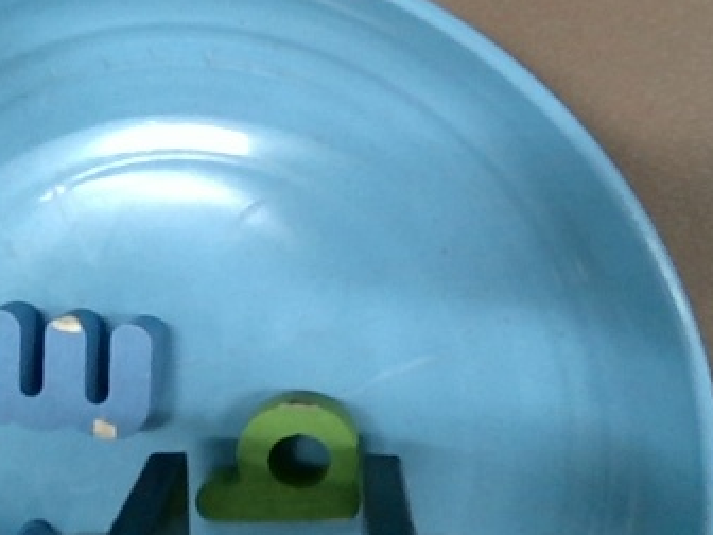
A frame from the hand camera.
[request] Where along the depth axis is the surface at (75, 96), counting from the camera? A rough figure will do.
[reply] 158 mm
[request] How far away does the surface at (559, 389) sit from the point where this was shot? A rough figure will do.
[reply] 159 mm
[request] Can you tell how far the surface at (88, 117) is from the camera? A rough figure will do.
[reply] 160 mm
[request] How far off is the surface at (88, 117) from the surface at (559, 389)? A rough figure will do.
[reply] 106 mm
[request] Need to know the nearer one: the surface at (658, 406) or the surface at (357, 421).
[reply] the surface at (658, 406)
